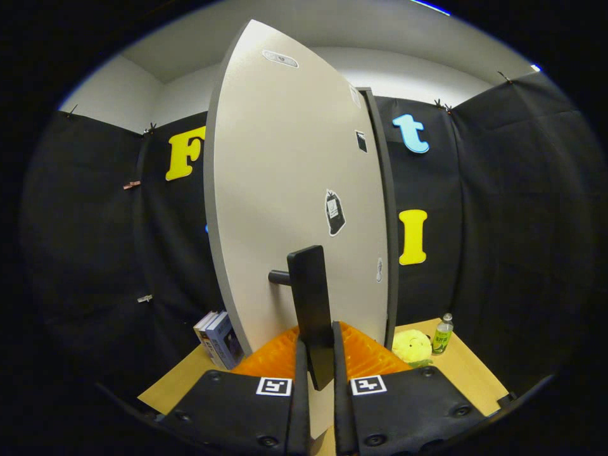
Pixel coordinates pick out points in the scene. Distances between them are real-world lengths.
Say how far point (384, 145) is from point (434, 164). 68.6 centimeters.
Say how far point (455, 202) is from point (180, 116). 160.4 centimeters.
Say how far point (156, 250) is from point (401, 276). 123.2 centimeters.
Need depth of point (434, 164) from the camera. 83.2 centimeters.
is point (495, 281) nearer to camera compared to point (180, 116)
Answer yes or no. Yes.
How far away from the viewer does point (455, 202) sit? 83.3 centimeters.
